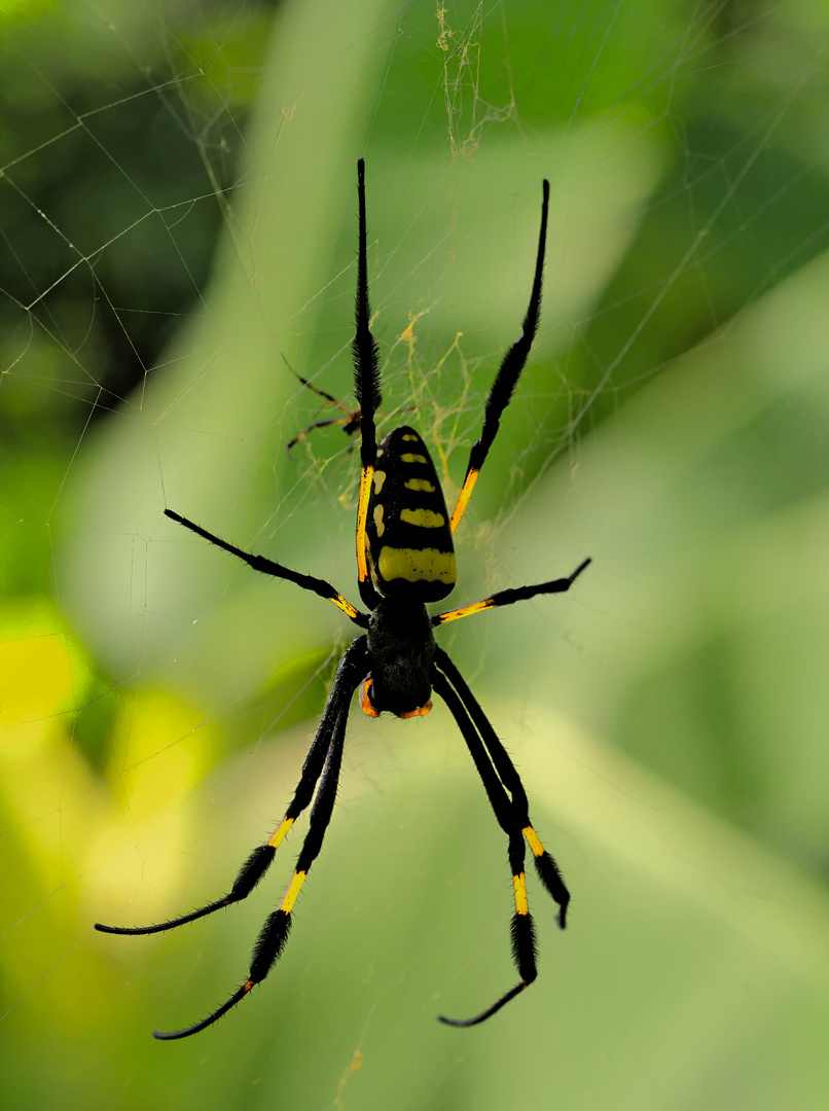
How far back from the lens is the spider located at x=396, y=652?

4.2 in

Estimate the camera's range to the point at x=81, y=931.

4.1 in

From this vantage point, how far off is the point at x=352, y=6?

4.4 in

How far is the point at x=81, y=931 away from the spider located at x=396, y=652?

2.0 in

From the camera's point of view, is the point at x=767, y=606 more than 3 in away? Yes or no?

yes

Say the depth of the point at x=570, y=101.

5.1 in

